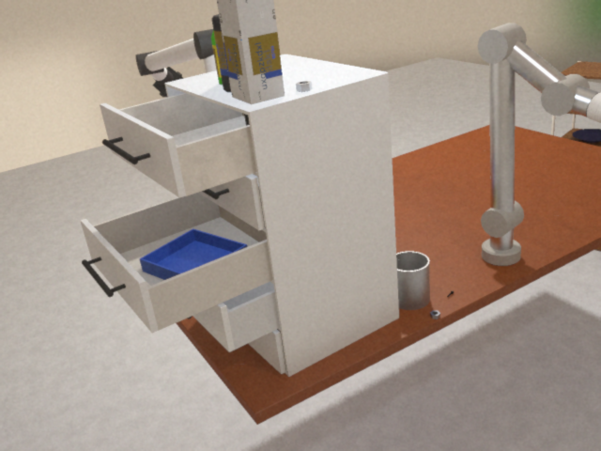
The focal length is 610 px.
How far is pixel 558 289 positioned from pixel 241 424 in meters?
1.531

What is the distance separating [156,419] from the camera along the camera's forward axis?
2.287m

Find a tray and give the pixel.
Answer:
(187,254)

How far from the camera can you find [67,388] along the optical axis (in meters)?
2.506

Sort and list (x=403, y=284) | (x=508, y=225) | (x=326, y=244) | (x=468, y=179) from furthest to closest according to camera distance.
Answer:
(x=468, y=179)
(x=508, y=225)
(x=403, y=284)
(x=326, y=244)

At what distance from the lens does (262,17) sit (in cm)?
98.9

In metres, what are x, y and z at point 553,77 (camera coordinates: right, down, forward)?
(0.535, -0.313, 1.296)

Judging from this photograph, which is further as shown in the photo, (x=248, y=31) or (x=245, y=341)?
(x=245, y=341)

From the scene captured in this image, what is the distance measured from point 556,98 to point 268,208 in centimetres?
68.2

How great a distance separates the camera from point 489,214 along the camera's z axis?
1480 mm

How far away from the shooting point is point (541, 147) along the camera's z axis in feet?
7.187

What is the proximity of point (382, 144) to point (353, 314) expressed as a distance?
360 millimetres

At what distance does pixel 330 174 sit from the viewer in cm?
112.7

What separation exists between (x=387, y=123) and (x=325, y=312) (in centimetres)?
39.2

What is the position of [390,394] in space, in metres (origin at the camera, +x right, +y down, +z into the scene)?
(0.332, 0.625, 2.272)

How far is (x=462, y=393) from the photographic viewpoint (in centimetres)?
223.6

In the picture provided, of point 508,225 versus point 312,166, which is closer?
point 312,166

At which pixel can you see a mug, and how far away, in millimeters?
(413, 281), 1356 millimeters

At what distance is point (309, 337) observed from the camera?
1229mm
